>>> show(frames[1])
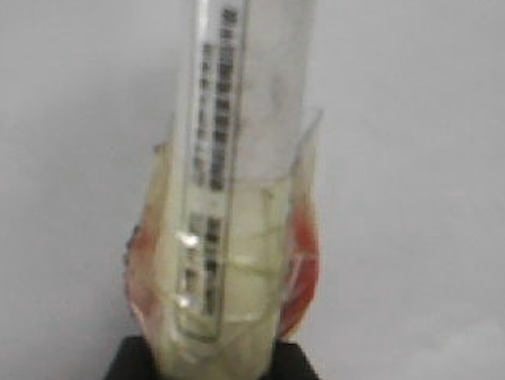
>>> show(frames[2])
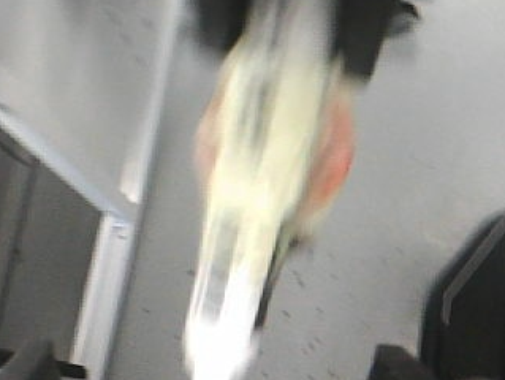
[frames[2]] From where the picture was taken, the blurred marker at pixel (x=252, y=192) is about 12 centimeters away.
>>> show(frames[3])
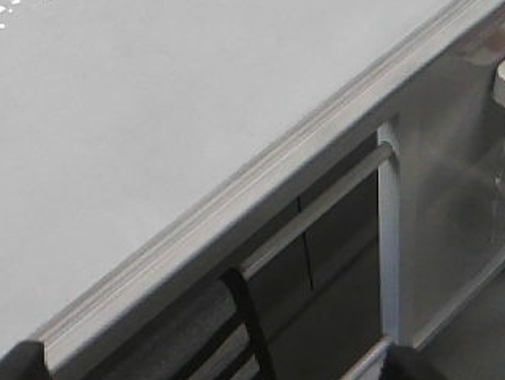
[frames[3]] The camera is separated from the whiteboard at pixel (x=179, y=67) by 34 centimeters.
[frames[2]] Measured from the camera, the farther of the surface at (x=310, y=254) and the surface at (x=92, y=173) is the surface at (x=310, y=254).
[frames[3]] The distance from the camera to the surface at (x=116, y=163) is 33 centimeters.
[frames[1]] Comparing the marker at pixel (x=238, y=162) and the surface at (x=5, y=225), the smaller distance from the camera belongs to the marker at pixel (x=238, y=162).
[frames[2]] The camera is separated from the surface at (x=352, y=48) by 11 centimeters.
